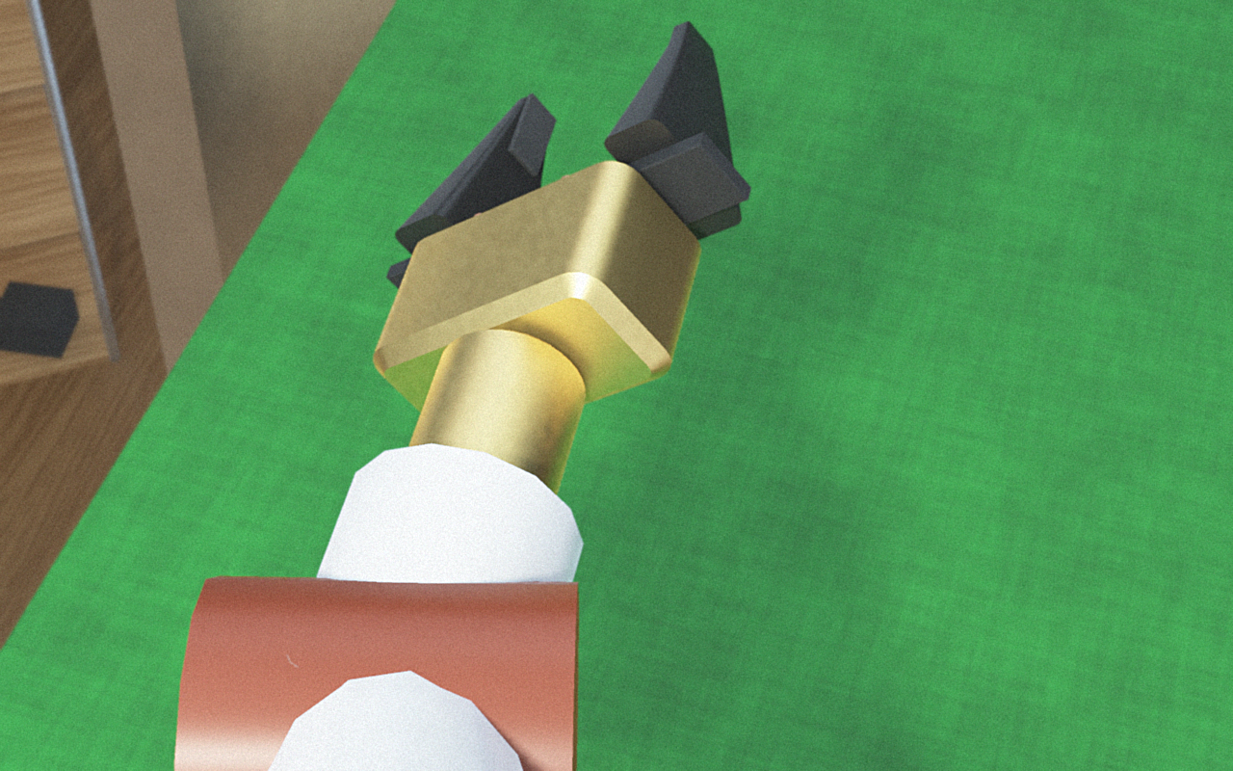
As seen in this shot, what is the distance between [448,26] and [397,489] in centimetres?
69.9

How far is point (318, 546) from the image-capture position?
970mm

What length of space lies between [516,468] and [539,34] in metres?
0.69

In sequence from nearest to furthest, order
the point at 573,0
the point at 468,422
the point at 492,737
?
1. the point at 492,737
2. the point at 468,422
3. the point at 573,0

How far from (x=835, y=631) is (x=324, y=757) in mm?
500

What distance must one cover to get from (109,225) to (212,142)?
28.64 inches

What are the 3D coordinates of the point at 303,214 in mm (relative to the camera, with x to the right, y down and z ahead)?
(-158, -86, 1111)

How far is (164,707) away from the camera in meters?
0.91

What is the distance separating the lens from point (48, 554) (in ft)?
6.95

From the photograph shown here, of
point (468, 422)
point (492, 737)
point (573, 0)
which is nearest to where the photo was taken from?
point (492, 737)

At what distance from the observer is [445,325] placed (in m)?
0.61

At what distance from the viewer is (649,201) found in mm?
614

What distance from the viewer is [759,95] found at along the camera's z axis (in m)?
1.18

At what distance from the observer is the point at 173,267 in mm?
1831

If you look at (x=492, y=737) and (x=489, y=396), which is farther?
(x=489, y=396)

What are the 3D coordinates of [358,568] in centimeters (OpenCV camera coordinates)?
(-6.3, 4.5, 53.6)

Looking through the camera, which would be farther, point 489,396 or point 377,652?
point 489,396

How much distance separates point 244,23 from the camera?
1.74 metres

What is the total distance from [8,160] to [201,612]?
1.79 meters

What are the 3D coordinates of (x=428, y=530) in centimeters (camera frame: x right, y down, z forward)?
(-4.6, 3.6, 53.9)

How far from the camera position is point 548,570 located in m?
0.55

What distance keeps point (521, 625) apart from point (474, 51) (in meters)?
0.73
